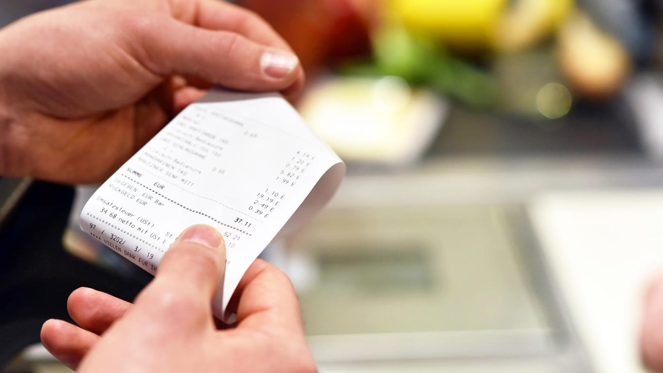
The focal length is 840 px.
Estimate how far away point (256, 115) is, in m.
0.345
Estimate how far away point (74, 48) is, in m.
0.358
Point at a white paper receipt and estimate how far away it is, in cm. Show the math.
Pixel: (216, 183)
Edge pixels: (83, 229), (325, 145)
Size in the image = sqrt((325 - 83)^2 + (229 - 145)^2) = 256 px
True size ≈ 9.5 cm
Depth = focal length * true size / size in the image = 840 * 9.5 / 256 = 31.2 cm
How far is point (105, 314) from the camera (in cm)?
29.8
